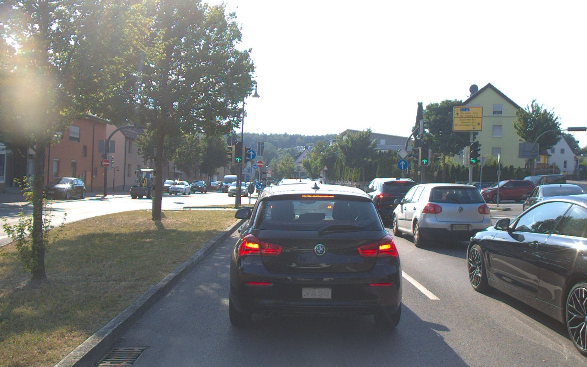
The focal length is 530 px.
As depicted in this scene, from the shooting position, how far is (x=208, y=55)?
17.2 m

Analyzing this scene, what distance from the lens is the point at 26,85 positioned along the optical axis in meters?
6.08

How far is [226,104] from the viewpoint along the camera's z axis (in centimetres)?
1586

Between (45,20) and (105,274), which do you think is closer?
(45,20)

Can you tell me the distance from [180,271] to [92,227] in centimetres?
780

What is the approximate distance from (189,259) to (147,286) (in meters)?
2.35

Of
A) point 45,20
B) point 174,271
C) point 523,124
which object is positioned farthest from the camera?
point 523,124

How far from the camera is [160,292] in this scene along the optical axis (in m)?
6.60

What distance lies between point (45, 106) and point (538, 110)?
59.6 m

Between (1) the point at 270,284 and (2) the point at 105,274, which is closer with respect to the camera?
(1) the point at 270,284

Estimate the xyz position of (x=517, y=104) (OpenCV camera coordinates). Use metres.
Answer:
(28.80, -9.69, 68.03)

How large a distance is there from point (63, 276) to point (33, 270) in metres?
0.56

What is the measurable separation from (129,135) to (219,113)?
161 feet

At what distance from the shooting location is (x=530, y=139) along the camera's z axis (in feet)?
191

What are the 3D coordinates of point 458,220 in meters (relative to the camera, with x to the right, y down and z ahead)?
(3.73, 0.81, 12.00)

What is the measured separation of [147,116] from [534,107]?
52522mm

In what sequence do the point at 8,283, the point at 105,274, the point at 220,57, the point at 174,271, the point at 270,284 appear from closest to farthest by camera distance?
1. the point at 270,284
2. the point at 8,283
3. the point at 105,274
4. the point at 174,271
5. the point at 220,57

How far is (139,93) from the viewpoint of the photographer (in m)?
15.2

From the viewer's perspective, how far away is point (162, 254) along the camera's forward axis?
964cm

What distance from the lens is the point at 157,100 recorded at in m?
16.3

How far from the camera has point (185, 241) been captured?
463 inches

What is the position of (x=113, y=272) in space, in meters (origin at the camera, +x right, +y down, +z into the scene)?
(-2.60, 1.23, 7.72)

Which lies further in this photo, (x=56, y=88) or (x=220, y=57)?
(x=220, y=57)
